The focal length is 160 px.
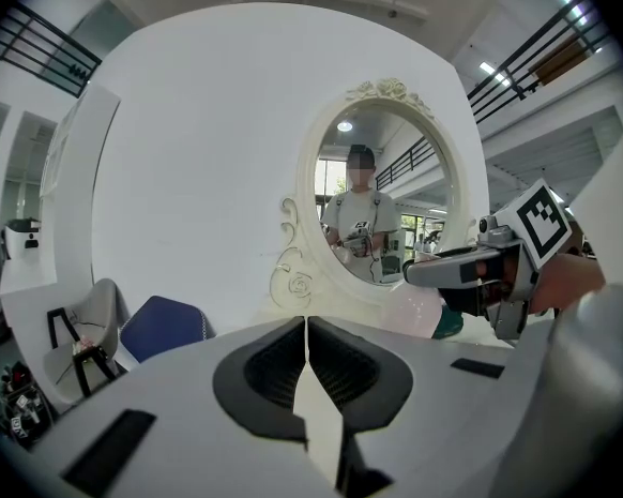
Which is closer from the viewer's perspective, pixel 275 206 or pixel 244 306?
pixel 275 206

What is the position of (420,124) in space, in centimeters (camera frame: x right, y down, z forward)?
(36.6, -40.3, 39.3)

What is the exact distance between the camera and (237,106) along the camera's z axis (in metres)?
0.377

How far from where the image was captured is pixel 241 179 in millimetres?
405

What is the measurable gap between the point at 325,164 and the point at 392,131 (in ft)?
0.843

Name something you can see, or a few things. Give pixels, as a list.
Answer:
- pink bottle (418, 311)

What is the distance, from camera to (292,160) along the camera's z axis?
39.3 cm

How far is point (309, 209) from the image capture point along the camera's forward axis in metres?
0.399

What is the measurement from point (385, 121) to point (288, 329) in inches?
23.60

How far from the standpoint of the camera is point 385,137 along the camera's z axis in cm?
41.2

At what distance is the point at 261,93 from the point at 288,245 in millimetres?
495

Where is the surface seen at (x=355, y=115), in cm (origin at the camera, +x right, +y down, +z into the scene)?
(14.0, -40.4, 39.3)

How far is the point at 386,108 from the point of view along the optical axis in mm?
387

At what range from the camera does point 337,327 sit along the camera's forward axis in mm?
91

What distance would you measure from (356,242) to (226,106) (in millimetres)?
607

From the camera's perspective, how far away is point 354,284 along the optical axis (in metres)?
0.424

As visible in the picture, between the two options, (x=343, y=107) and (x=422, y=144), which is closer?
(x=343, y=107)
